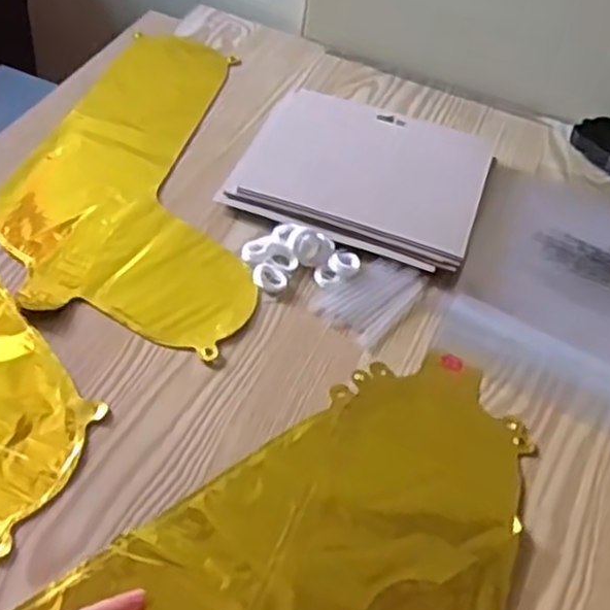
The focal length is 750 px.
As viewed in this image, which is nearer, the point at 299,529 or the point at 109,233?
the point at 299,529

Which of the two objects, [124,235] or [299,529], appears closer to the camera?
[299,529]

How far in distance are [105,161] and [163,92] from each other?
0.13 metres

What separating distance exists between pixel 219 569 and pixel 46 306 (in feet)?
0.79

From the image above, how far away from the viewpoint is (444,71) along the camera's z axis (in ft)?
2.70

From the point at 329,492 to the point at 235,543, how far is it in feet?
0.23

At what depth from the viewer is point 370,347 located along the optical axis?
0.58 metres

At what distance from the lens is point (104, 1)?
3.725 ft

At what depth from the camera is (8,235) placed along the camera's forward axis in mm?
594

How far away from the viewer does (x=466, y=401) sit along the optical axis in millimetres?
561

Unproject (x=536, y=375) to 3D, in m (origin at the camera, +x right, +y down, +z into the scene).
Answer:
(0.161, 0.049, 0.585)

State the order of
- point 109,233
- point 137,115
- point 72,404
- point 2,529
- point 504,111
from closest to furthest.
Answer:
point 2,529 < point 72,404 < point 109,233 < point 137,115 < point 504,111

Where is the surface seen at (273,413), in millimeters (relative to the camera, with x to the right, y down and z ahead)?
(-25, 74, 530)

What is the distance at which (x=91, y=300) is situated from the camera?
1.879 ft

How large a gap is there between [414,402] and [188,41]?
1.677 ft

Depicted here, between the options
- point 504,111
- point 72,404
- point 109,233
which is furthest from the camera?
point 504,111

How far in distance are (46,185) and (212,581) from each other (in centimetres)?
37.4

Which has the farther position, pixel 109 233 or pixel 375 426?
pixel 109 233

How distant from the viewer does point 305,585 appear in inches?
17.86

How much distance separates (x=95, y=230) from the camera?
2.030 feet

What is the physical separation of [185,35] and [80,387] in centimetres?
49.8

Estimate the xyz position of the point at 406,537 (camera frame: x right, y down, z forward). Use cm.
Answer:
(5.7, 13.9, 48.1)

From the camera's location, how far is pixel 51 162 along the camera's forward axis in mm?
663
